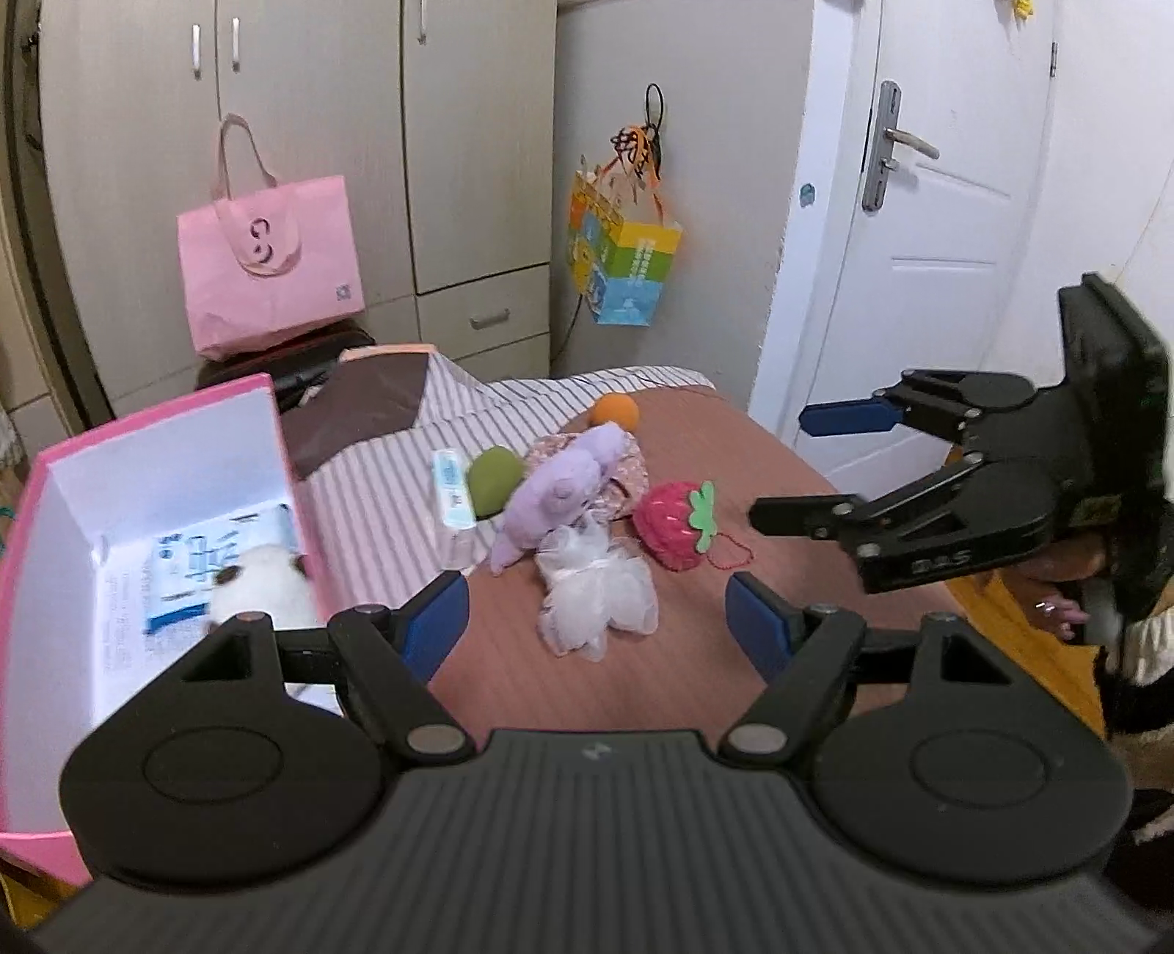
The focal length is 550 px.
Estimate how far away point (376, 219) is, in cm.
94.8
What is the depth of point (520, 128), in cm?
101.7
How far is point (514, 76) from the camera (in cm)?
93.6
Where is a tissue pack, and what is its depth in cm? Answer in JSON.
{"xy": [450, 489], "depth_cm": 35.6}
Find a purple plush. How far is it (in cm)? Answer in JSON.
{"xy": [558, 492], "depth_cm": 30.8}
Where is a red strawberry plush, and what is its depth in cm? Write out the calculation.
Location: (672, 525)
Edges: (671, 482), (679, 571)
Size in the image = sqrt((679 - 671)^2 + (571 - 482)^2) = 89 px
True size: about 6.1 cm
Depth = focal length * true size / size in the image = 550 * 6.1 / 89 = 37.7 cm
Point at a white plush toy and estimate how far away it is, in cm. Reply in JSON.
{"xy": [268, 588], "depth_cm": 24.2}
